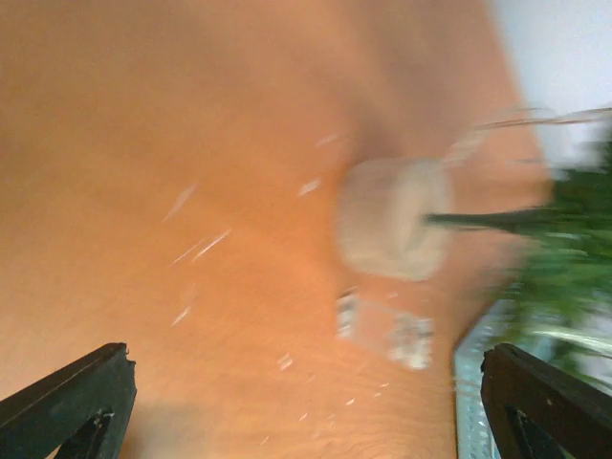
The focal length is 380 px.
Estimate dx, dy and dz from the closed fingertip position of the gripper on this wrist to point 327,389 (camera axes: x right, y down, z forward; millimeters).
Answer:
(18, 91, 200)

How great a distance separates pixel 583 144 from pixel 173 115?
2.664 ft

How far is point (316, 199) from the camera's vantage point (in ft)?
0.898

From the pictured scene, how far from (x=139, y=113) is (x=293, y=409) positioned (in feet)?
0.713

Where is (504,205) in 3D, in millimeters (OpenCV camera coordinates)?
(325, -41, 599)

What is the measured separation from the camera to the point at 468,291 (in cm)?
50.3

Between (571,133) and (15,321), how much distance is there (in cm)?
85.7

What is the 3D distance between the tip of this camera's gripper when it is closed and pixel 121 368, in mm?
49

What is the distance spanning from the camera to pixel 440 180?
0.305 m

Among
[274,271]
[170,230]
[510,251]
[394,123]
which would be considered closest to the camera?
[170,230]

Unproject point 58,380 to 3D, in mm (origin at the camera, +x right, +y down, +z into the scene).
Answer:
(-48, 30, 73)

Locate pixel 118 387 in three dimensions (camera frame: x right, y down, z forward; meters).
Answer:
(-0.045, 0.038, 0.091)

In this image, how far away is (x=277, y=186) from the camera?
24.6cm

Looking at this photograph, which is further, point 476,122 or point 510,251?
point 510,251

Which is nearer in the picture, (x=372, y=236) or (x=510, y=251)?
(x=372, y=236)

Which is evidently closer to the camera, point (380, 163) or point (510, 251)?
point (380, 163)

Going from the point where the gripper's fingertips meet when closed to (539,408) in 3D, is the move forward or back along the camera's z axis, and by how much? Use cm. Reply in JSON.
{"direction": "back", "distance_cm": 1.9}

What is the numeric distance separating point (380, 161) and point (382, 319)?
14.8cm

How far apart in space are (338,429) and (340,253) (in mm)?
148

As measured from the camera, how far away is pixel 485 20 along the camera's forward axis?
50.4cm

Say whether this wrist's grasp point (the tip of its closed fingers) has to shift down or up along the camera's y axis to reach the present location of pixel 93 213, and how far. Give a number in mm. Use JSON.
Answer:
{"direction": "up", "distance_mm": 42}

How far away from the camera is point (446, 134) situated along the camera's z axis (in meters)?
0.429

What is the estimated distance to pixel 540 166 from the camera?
2.511 ft

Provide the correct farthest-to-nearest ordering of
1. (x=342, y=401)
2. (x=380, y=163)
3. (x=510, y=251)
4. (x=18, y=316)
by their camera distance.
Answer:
(x=510, y=251)
(x=342, y=401)
(x=380, y=163)
(x=18, y=316)

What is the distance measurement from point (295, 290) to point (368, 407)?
0.157 metres

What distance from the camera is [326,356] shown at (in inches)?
11.50

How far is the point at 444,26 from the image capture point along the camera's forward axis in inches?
16.27
